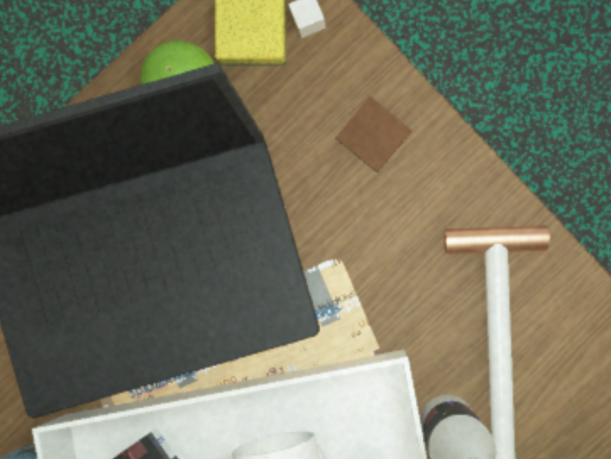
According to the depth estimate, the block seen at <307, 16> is 770 millimetres from the camera.
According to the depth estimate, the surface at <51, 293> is 789 millimetres from the camera.
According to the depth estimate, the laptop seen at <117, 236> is 786 millimetres from the camera.
